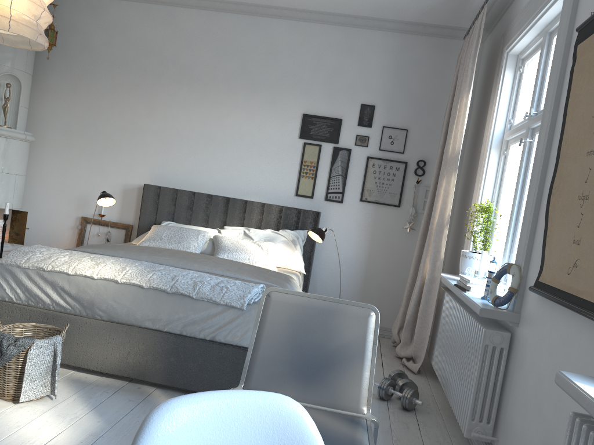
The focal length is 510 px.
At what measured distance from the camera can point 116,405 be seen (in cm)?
248

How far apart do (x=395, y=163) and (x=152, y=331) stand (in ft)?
9.20

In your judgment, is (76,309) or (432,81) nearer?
(76,309)

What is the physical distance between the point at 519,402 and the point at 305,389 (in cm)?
109

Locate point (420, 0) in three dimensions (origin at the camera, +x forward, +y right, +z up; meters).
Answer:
(4.04, 0.97, 1.82)

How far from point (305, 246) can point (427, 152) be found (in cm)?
139

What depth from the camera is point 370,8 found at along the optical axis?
436 centimetres

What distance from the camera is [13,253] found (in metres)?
2.88

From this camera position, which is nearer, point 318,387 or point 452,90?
point 318,387

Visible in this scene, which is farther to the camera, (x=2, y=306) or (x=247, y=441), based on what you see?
(x=2, y=306)

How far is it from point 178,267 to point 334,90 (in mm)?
2288

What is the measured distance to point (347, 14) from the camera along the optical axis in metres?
4.57

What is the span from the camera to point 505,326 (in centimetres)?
261

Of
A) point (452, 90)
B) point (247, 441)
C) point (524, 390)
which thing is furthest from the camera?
point (452, 90)

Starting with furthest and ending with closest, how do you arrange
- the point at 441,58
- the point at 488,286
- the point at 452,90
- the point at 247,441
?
the point at 441,58 → the point at 452,90 → the point at 488,286 → the point at 247,441

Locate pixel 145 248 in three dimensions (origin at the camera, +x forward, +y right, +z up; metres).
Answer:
(3.65, -1.08, -0.12)

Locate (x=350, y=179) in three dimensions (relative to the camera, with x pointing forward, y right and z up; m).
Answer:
(4.73, 0.49, 0.48)

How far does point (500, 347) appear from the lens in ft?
8.05

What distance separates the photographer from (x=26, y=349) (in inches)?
91.6

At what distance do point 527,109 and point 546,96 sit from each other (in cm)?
85

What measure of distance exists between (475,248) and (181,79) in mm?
3124

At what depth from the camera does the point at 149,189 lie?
15.8 ft

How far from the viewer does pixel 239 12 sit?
4.78 m
